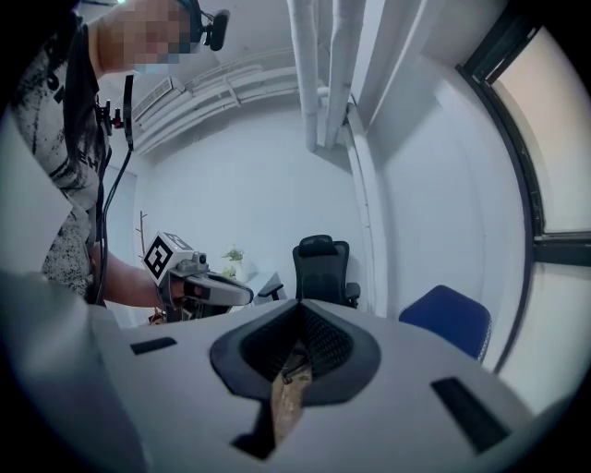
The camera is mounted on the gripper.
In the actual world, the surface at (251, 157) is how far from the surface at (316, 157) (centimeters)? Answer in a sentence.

The segment joining the surface at (251, 157) and the surface at (316, 157) has a length of 74.4 cm.

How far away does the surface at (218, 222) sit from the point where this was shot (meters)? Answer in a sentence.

The surface at (218, 222) lies at roughly 1.503 m from the camera.

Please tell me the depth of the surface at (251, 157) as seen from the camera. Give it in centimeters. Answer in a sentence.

The range from the camera to the surface at (251, 157) is 146.3 cm.

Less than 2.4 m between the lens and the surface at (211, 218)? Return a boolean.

true

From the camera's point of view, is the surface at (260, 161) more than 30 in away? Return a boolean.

true

